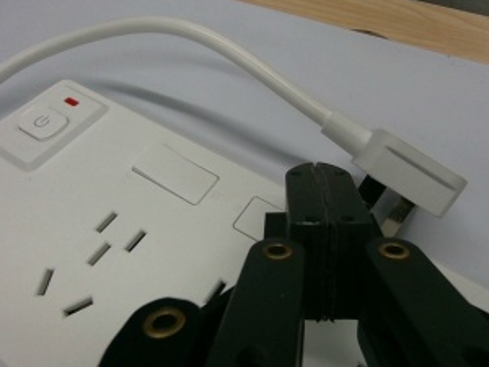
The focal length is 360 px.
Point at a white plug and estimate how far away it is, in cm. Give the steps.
Position in the image: (390, 159)
Edge pixels: (326, 120), (453, 200)
Apparent size = √((453 - 326)² + (200 - 120)²) = 150 px
Real size ≈ 5.2 cm
Distance = focal length × real size / apparent size = 360 × 5.2 / 150 = 12.5 cm
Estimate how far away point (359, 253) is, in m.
0.076
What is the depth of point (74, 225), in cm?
11.3
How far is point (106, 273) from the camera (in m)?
0.104
